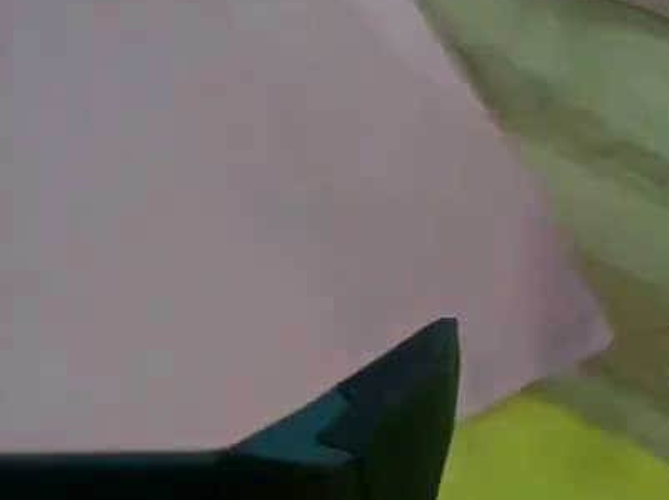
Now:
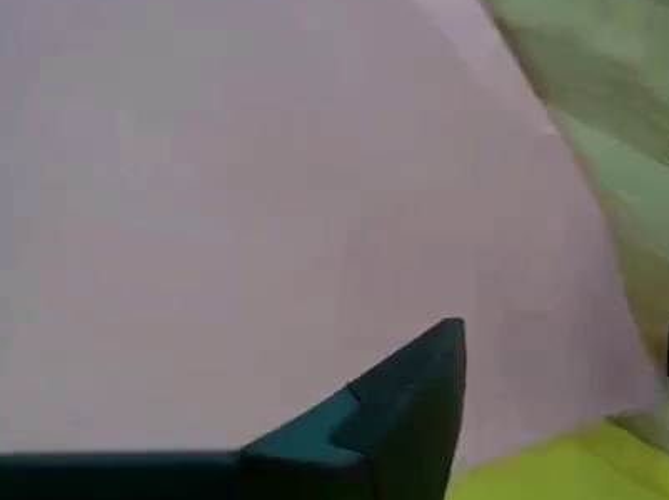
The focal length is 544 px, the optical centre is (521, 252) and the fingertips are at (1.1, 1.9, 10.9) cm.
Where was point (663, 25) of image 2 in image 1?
[585, 46]
